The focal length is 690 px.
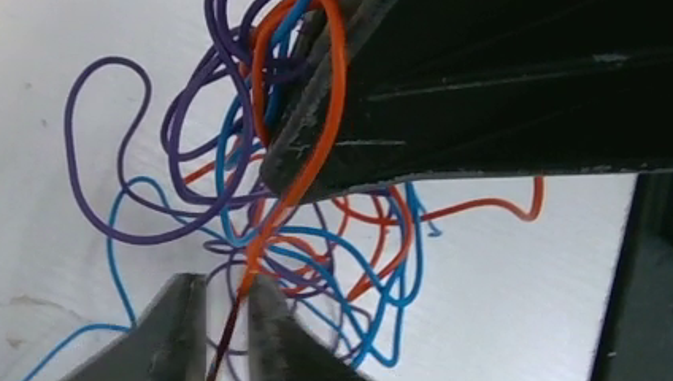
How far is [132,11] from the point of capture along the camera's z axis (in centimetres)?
28.4

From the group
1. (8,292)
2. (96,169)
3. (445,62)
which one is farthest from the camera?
(96,169)

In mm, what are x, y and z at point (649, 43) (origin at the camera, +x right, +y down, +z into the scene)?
(44, -21, 105)

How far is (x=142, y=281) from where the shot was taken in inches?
10.30

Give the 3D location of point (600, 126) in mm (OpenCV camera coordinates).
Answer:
(41, -10, 117)

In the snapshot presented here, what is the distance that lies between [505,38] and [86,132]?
0.202 m

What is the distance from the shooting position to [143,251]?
26.4cm

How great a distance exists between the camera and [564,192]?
1.134ft

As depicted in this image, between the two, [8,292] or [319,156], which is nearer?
[319,156]

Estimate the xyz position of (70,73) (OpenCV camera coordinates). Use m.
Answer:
(-0.109, -0.048, 0.268)

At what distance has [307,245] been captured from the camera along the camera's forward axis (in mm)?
288

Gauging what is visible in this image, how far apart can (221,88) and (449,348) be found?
5.88 inches

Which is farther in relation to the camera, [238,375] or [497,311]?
[497,311]

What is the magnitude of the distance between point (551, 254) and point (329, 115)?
243 millimetres

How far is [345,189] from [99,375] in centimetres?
6.7

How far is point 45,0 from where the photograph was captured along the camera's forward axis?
0.271 meters

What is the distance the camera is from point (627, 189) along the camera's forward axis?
1.180 feet

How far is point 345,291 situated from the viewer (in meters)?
0.292

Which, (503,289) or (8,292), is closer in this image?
(8,292)

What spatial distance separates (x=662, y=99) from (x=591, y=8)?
0.019m

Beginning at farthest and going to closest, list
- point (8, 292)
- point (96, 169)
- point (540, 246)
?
1. point (540, 246)
2. point (96, 169)
3. point (8, 292)

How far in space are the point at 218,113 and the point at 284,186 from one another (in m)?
0.159

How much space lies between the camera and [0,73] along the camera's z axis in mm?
258
